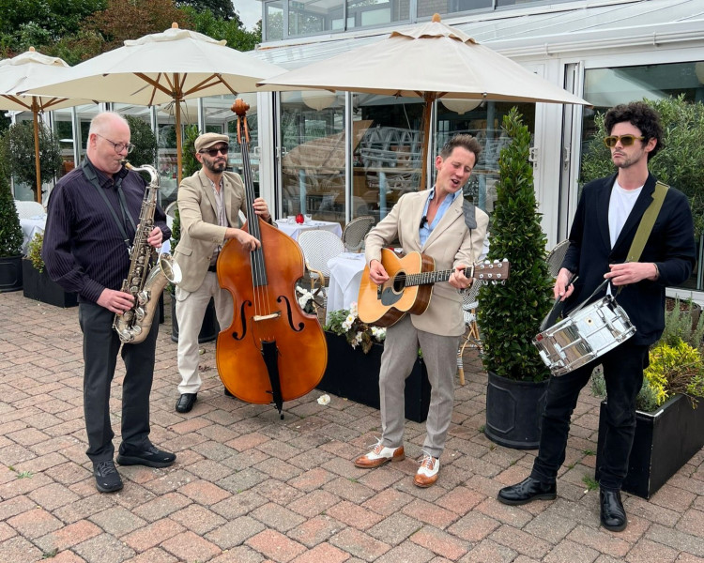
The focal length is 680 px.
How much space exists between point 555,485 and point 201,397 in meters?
2.66

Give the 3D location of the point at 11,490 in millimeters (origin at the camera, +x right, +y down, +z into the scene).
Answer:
(-1826, 1121, 3654)

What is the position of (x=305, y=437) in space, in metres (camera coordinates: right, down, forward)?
(-0.30, 1.00, 4.35)

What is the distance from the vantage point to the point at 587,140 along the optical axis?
7066 millimetres

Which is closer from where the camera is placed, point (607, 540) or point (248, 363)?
point (607, 540)

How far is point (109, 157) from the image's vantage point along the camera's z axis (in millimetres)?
3539

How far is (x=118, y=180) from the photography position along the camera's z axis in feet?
12.0

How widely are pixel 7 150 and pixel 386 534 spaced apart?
11740mm

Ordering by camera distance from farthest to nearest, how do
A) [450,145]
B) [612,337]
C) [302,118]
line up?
1. [302,118]
2. [450,145]
3. [612,337]

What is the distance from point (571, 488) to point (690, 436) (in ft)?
2.77

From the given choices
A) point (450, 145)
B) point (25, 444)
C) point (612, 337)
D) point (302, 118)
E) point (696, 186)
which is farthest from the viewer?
point (302, 118)

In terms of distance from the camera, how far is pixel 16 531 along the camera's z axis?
3.25 meters

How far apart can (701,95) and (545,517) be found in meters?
4.64

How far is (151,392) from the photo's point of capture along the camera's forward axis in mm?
5195

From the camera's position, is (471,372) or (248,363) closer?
(248,363)

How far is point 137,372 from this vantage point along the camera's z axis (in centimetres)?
387

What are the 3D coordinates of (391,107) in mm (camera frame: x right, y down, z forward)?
(511, -2229, 8719)

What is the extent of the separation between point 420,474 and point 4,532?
2.08m

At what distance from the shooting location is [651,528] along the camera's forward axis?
10.8ft

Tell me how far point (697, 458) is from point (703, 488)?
1.29 ft

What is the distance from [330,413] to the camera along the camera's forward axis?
4.75 meters

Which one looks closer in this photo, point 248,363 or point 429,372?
point 429,372

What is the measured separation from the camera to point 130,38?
65.3 ft
